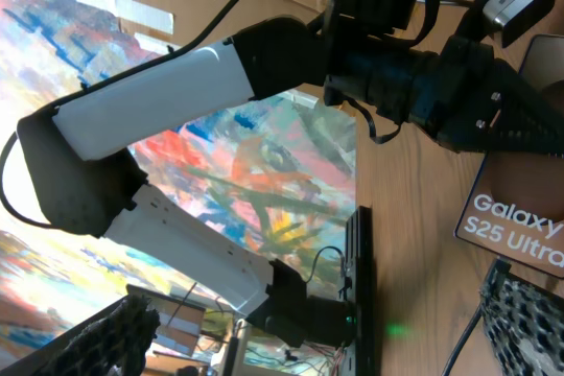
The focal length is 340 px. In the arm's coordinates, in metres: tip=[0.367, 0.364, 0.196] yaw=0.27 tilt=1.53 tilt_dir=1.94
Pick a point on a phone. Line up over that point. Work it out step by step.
Phone: pixel (541, 197)
Spot straight below the gripper: right of the image
Error right in the image ≈ 0.020 m, after correcting for the viewing angle (in raw pixels, the point is left of the landing spot)
Error up in the image ≈ 0.142 m
Image right, in the arm's axes = (cos(yaw), sin(yaw)) = (cos(0.27), sin(0.27)) = (0.964, 0.267)
Image up, in the arm's axes = (-sin(yaw), cos(yaw)) = (-0.267, 0.964)
Move = error right × image right + error up × image up = 0.020 × (0.964, 0.267) + 0.142 × (-0.267, 0.964) = (-0.019, 0.142) m
New position = tip + move = (0.367, 0.364) + (-0.019, 0.142) = (0.348, 0.506) m
Distance to move = √((-0.019)² + 0.142²) = 0.143 m
Lined up before moving (within 0.02 m)? 0.143 ≥ 0.02, so no
